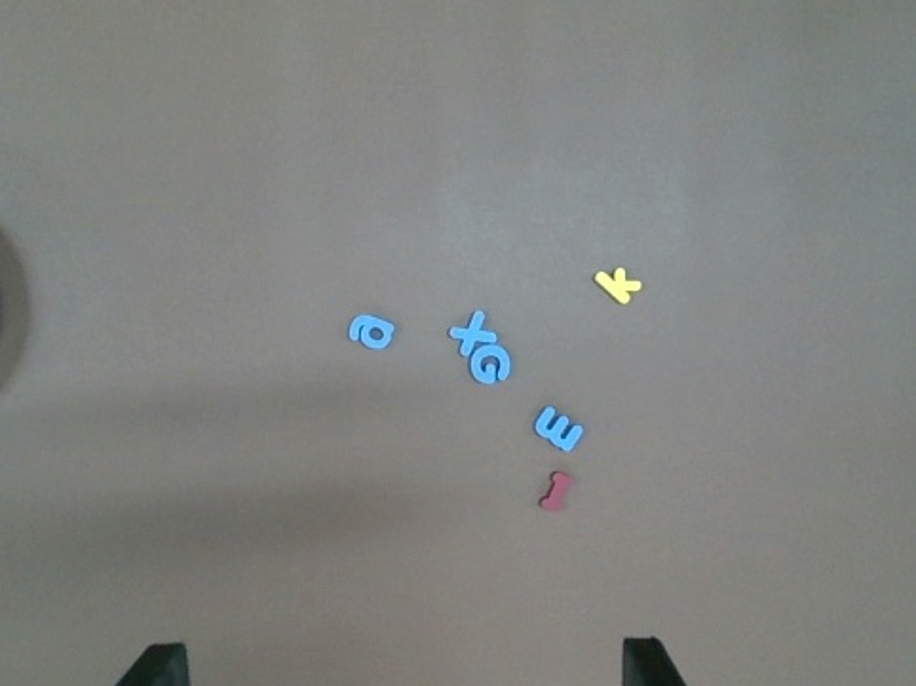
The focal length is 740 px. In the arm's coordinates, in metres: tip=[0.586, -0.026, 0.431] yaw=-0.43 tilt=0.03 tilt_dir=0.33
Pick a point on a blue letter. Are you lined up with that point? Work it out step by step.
Blue letter: pixel (559, 432)
Where the gripper would land: (426, 406)
Gap right in the image: about 0.108 m
Gap up in the image: about -0.022 m
Image right, in the arm's axes = (cos(yaw), sin(yaw)) = (cos(-0.43), sin(-0.43)) = (0.909, -0.417)
Image up, in the arm's axes = (-sin(yaw), cos(yaw)) = (0.417, 0.909)
Move = gap right * image right + gap up * image up = 0.108 * (0.909, -0.417) + (-0.022) * (0.417, 0.909) = (0.089, -0.065) m
Goal = tip + move = (0.586, -0.026) + (0.089, -0.065) = (0.675, -0.091) m
Distance to move = sqrt(0.089^2 + (-0.065)^2) = 0.110 m
Lined up (within 0.02 m)? 0.110 >= 0.02, so no
